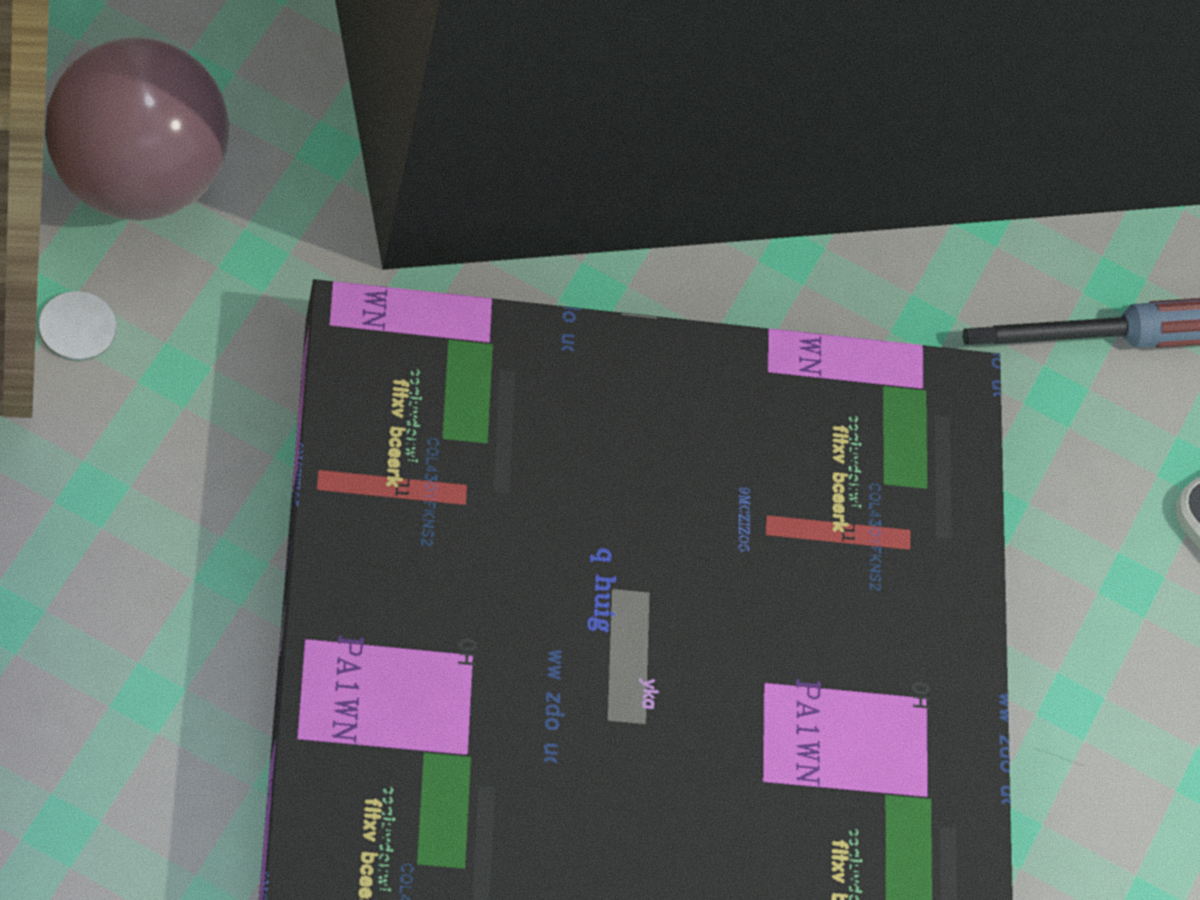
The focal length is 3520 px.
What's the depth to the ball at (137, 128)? Approximately 106.3 centimetres.
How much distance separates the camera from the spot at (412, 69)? Approximately 103.2 centimetres.
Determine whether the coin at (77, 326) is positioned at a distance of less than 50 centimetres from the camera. No.
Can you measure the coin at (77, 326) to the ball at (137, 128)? Approximately 6.7 centimetres.
